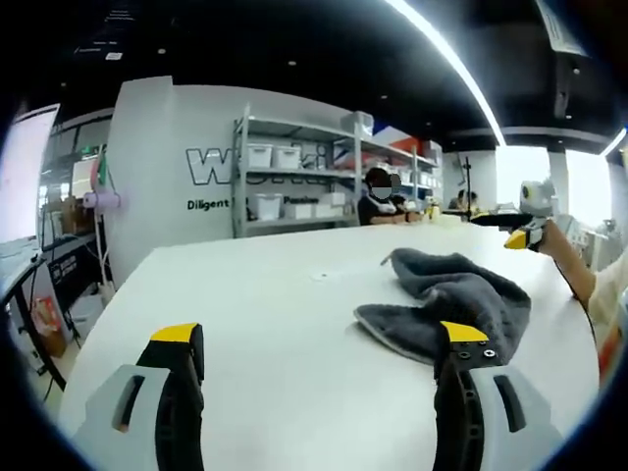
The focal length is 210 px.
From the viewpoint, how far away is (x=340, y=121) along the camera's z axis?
298.3cm

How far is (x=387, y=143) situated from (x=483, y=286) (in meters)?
4.47

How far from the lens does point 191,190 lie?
213.3 centimetres

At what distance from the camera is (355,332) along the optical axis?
0.25m

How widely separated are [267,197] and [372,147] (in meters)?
1.95

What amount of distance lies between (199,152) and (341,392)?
2.70 m

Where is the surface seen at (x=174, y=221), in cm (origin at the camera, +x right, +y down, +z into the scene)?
(-170.0, -16.2, 204.5)

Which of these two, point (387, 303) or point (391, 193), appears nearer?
point (387, 303)

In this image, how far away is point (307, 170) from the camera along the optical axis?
224.3cm

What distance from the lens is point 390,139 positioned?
4.03 metres

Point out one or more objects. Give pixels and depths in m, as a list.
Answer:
- person [378, 201]: 1.749 m
- white table [255, 294]: 0.364 m
- grey towel [451, 299]: 0.204 m

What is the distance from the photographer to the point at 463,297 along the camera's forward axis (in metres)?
0.19

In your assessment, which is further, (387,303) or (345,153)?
(345,153)

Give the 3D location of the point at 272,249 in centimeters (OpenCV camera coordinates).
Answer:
(-16.1, 5.2, 72.6)

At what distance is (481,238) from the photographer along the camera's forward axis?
0.85 meters

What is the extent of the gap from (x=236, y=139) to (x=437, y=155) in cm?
461.5

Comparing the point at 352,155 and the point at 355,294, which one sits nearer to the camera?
the point at 355,294

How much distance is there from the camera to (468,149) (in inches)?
189.33
